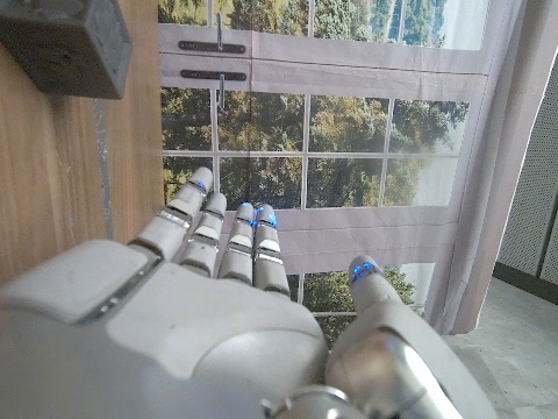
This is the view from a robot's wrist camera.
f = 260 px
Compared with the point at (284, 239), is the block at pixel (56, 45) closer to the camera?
Yes.
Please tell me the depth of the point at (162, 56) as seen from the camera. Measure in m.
~0.50 meters.
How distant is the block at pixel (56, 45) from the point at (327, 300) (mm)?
~655 millimeters.
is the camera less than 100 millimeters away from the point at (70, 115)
No.
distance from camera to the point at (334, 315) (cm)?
~69 centimeters.
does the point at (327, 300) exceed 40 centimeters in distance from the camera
Yes.
